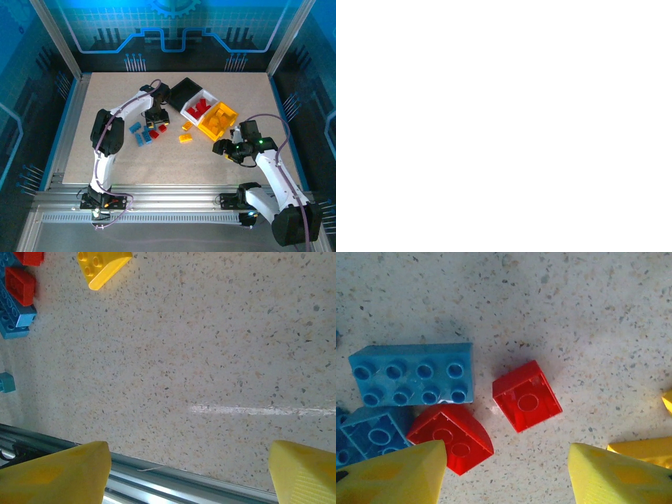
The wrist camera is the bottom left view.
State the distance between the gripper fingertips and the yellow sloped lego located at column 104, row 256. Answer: It's 0.193 m.
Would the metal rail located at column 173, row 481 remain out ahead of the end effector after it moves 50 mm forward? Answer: yes
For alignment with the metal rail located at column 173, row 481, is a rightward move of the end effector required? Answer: no
